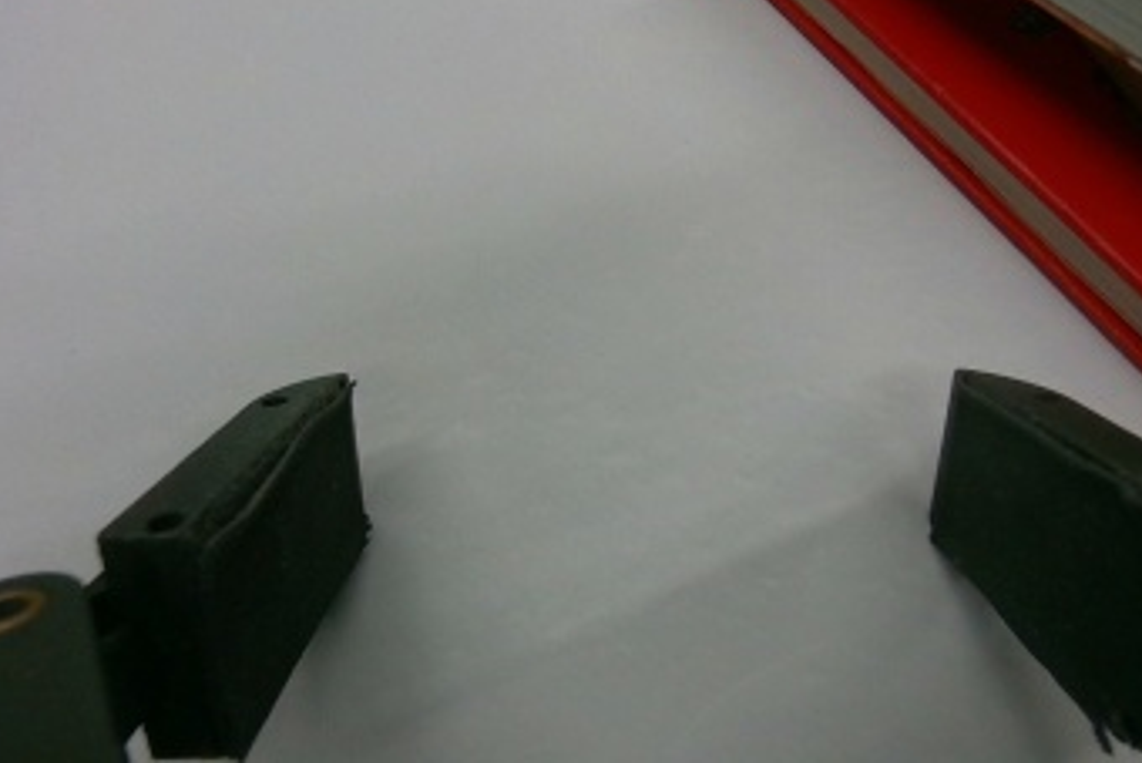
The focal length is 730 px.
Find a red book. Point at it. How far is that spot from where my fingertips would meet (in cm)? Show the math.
Where the fingertips would meet: pixel (653, 408), depth ≈ 11.4 cm
Red book: pixel (985, 82), depth ≈ 12.6 cm
Forward = object depth - fingertip depth = 12.6 - 11.4 = 1.2 cm
Right of the fingertips ≈ 5.9 cm
Down from the fingertips ≈ -5.6 cm
Distance = √(forward² + right² + down²) = √(1.2² + 5.9² + (-5.6)²) = 8.2 cm
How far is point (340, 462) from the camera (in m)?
0.082
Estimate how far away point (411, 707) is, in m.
0.091
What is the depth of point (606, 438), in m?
0.108
